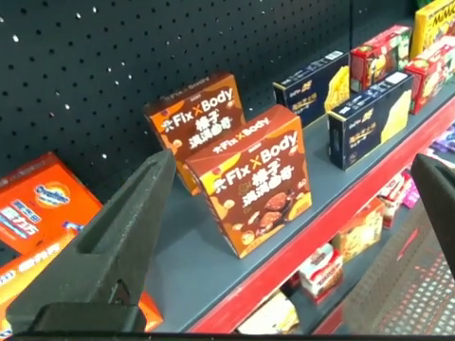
Which way does the orange box at 35,207 travel if it's shoved outward, away from the photo's middle, right or left? Answer: Left
Suppose a robot drags the orange box at 35,207 a little to the left. Relative to the image, is that away from the centre or toward the centre? Answer: Away from the centre
